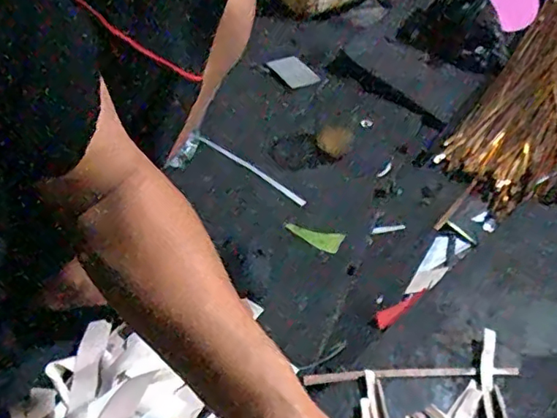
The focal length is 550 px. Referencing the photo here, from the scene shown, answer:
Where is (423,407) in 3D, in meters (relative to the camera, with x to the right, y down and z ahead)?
(0.146, 0.199, 0.552)

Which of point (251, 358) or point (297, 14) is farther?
point (297, 14)

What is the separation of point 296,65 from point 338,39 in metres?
0.12

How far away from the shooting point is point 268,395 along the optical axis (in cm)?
30.3

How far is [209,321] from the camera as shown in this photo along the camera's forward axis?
0.33 metres

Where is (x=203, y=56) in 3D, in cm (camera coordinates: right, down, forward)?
(-5.4, -11.0, 39.8)

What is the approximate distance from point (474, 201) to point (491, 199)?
0.101ft

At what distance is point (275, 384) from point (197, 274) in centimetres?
8.5

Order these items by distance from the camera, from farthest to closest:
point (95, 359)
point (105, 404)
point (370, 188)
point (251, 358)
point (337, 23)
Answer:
point (337, 23) > point (370, 188) > point (95, 359) > point (105, 404) > point (251, 358)

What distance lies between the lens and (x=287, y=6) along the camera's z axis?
99.1 cm

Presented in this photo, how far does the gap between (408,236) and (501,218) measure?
14.3cm

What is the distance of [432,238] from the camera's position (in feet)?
2.32

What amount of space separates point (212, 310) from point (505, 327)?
1.366ft

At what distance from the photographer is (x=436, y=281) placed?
0.68 meters

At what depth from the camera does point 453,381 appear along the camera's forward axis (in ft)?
1.88

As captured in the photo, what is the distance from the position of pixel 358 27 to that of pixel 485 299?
0.58 meters

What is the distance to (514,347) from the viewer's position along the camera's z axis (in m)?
0.61

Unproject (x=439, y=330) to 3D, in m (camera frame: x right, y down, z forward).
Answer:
(0.181, 0.137, 0.619)

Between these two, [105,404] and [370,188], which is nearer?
[105,404]

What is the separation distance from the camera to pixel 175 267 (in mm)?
345

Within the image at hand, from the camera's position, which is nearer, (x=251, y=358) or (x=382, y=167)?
(x=251, y=358)

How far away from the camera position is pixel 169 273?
0.34 meters

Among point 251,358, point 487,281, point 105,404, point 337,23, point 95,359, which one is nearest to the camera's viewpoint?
point 251,358
